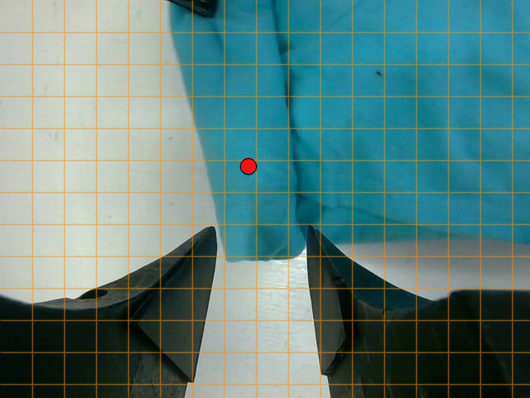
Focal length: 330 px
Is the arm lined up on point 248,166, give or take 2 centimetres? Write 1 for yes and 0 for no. 1
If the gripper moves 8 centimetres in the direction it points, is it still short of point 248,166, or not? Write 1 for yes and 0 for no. 0
